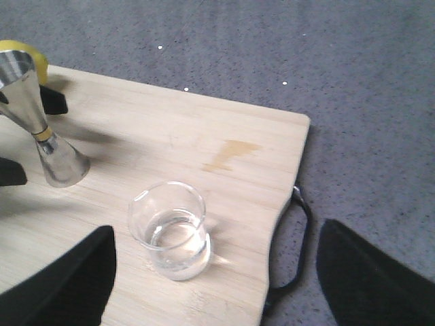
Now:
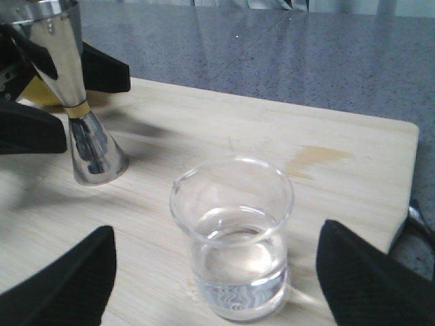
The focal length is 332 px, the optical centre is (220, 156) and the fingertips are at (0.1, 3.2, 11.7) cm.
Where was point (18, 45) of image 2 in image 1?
out of view
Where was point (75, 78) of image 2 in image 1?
[38, 114]
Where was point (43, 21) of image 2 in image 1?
[10, 85]
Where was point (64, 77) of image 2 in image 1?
[30, 117]
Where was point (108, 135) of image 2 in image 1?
[69, 146]
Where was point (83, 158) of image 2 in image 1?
[52, 168]
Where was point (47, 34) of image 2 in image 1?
[14, 92]
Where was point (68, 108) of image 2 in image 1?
[35, 134]
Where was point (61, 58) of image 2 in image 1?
[26, 105]
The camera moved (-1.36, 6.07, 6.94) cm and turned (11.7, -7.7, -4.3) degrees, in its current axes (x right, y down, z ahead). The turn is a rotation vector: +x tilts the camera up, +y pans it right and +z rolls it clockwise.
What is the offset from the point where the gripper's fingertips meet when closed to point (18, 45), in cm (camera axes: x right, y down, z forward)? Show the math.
Same point in image 1: out of view, so can't triangulate
Depth by eye ≈ 18.2 cm
Right of the camera ≈ -10.9 cm
Down from the camera ≈ -6.0 cm
Offset = (right, down, depth) − fingertips = (-10.9, -6.0, 18.2) − (0.1, 3.2, 11.7) = (-11.0, -9.2, 6.5) cm
If I closed now, would that point be between the fingertips? no
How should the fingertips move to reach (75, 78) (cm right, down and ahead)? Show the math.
Same point in image 1: (38, 114)
Lens distortion: small
Without the rotation = (38, 114) rotated by (-11.7, 7.7, 4.3) degrees = (95, 172)
Disparity in y = 172 − 78 = 94 px
Pixels from centre = 172 − 156 = 16 px
Depth = (focal length × move down − pixels from centre × move ahead) ÷ disparity = (332 × 6.07 − 16 × 6.94) ÷ 94 = (2015.24 − 111.04) ÷ 94 = 1904.2 ÷ 94 = 20.3 cm
Right of the camera ≈ -8.7 cm
Down from the camera ≈ -4.7 cm
Offset = (right, down, depth) − fingertips = (-8.7, -4.7, 20.3) − (0.1, 3.2, 11.7) = (-8.8, -7.9, 8.6) cm
If I closed now, would that point be between the fingertips? no
